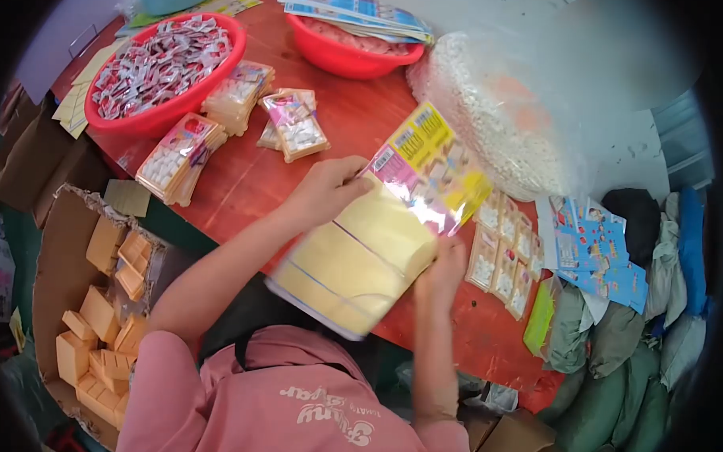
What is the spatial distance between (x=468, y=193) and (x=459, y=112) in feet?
0.738

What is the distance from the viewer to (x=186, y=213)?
303 mm

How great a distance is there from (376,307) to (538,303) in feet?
1.718

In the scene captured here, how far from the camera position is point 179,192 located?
277 millimetres

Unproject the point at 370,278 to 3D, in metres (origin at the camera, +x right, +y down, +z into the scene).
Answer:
(0.013, 0.075, 0.339)

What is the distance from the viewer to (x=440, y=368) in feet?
0.989

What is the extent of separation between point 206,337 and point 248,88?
0.425 metres

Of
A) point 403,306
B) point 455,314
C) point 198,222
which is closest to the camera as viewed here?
point 198,222

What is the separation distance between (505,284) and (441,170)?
35.1cm

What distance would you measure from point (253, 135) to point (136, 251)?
1.157 feet

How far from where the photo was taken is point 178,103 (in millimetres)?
237

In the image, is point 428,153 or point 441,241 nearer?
point 428,153

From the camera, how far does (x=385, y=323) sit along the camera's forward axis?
15.02 inches

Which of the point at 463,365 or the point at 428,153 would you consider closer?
the point at 428,153

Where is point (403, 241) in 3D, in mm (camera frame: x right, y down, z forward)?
(58, 22, 339)

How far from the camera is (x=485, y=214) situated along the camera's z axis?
1.699ft

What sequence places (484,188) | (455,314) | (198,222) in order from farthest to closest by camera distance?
(455,314) > (484,188) > (198,222)

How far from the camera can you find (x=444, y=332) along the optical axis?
0.308 m

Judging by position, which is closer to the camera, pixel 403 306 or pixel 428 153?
pixel 428 153

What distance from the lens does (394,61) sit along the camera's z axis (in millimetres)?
445

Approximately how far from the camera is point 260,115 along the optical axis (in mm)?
378

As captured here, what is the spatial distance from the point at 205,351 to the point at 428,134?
50.3cm

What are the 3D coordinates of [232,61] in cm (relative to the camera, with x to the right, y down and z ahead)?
(-18.8, -25.1, 26.4)
